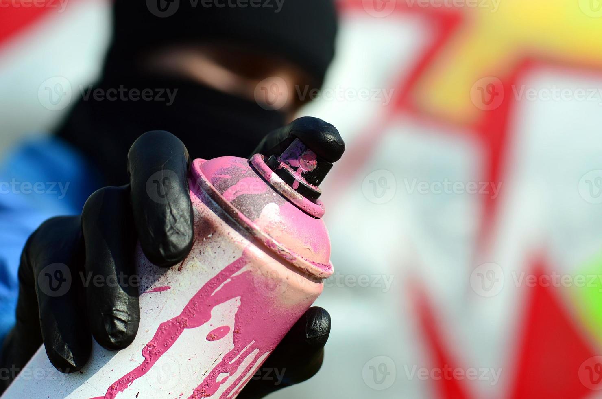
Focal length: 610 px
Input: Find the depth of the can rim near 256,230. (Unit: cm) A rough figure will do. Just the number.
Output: 23
